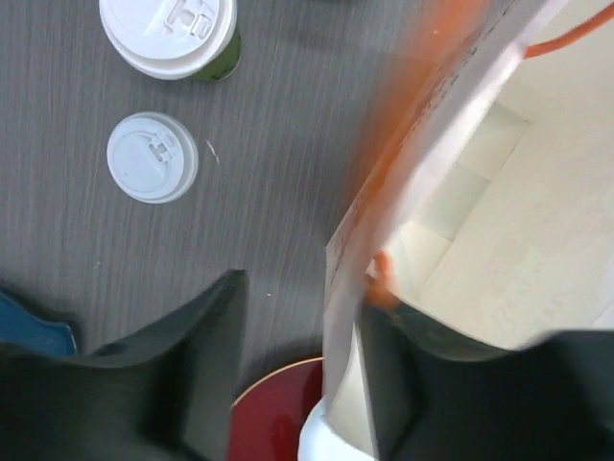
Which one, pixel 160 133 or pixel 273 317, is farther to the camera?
pixel 273 317

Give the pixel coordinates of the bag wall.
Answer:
(350,279)

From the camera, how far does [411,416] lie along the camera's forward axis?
0.238 feet

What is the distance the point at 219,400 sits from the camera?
101 mm

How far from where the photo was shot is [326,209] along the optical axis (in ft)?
1.26

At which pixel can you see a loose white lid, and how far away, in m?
[152, 157], 0.362 m

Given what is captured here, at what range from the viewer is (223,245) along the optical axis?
0.40m

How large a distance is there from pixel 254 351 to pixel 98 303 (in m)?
0.18

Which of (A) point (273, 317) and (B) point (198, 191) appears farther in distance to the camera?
(A) point (273, 317)

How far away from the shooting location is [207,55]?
0.25 meters

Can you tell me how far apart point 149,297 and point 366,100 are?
0.31 meters

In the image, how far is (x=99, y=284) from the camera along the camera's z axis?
40.8 cm

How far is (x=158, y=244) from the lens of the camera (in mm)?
396

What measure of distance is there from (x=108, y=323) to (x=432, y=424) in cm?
43.3

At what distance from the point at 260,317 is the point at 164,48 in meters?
0.27

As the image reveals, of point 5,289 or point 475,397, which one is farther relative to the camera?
point 5,289

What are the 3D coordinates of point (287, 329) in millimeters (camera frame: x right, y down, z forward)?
(-23, 107, 413)

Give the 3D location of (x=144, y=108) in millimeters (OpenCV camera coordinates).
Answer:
(-161, -122, 368)

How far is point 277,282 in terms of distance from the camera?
0.40 meters
